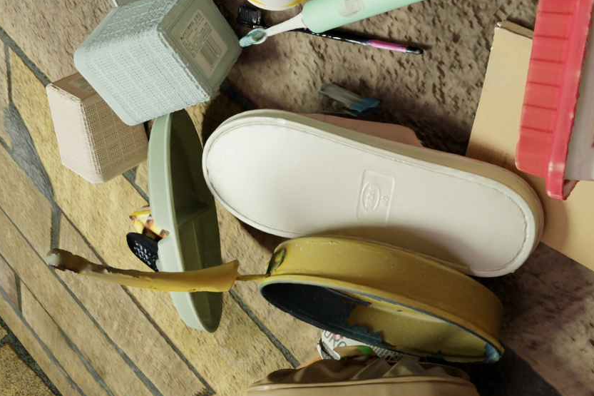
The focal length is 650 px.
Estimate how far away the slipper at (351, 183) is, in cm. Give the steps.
Edge pixels: (203, 153), (542, 222)
Physical size across the line of sight ≈ 27.0 cm
Size in the image = √((542 − 203)² + (222 − 153)²) = 346 px
Depth = focal length × physical size ÷ size in the image = 650 × 27.0 ÷ 346 = 50.7 cm
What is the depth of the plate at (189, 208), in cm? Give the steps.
Edge pixels: (173, 113), (199, 330)
Physical size across the line of sight ≈ 22.0 cm
Size in the image = √((199 − 173)² + (330 − 113)²) = 219 px
Depth = focal length × physical size ÷ size in the image = 650 × 22.0 ÷ 219 = 65.3 cm
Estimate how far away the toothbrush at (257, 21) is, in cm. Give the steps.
Edge pixels: (238, 9), (419, 54)
Physical size across the line of sight ≈ 14.7 cm
Size in the image = √((419 − 238)² + (54 − 9)²) = 187 px
Depth = focal length × physical size ÷ size in the image = 650 × 14.7 ÷ 187 = 51.1 cm
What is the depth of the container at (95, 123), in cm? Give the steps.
Edge pixels: (46, 85), (143, 161)
Physical size across the line of sight ≈ 15.2 cm
Size in the image = √((143 − 46)² + (161 − 85)²) = 123 px
Depth = focal length × physical size ÷ size in the image = 650 × 15.2 ÷ 123 = 80.3 cm
